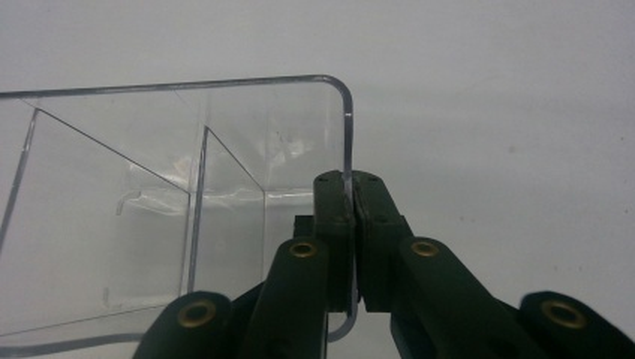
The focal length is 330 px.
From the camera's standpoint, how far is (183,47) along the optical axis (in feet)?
0.749

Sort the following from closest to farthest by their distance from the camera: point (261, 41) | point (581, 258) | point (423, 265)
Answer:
point (423, 265) < point (581, 258) < point (261, 41)

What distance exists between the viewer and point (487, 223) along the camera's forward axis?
0.176 m

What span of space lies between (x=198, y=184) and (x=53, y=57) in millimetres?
163

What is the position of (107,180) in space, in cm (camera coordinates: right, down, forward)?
(-12.6, 0.0, 19.5)

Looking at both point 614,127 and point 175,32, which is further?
point 175,32

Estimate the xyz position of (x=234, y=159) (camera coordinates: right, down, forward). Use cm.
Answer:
(-4.6, -1.2, 18.5)

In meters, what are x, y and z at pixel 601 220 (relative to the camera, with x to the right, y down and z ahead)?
(0.152, 0.022, 0.172)

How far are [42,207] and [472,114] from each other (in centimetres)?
26.5

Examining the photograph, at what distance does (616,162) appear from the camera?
0.587ft

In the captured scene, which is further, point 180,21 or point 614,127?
point 180,21

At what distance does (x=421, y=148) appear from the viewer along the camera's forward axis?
19.1 centimetres

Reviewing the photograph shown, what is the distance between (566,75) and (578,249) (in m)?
0.104

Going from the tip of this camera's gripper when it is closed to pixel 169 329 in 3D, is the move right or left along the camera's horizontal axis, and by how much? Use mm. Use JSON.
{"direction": "left", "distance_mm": 33}

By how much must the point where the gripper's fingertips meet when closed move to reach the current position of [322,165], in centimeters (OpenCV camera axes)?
(-0.5, -1.6, 6.7)

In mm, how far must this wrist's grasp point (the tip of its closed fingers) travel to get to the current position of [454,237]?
94

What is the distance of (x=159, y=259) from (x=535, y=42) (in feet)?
0.864

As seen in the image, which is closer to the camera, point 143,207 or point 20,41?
point 143,207

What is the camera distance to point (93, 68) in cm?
23.1

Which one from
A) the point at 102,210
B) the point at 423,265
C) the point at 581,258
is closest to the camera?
the point at 423,265

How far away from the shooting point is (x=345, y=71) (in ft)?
0.689

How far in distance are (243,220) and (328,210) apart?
10.9 cm

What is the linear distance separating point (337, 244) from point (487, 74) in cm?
17.8

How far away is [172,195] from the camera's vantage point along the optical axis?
0.623 feet

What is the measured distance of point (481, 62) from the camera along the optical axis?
0.203 metres

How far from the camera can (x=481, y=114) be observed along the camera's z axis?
0.635 ft

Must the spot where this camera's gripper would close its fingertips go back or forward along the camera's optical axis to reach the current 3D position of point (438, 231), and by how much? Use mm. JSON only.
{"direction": "forward", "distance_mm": 65}
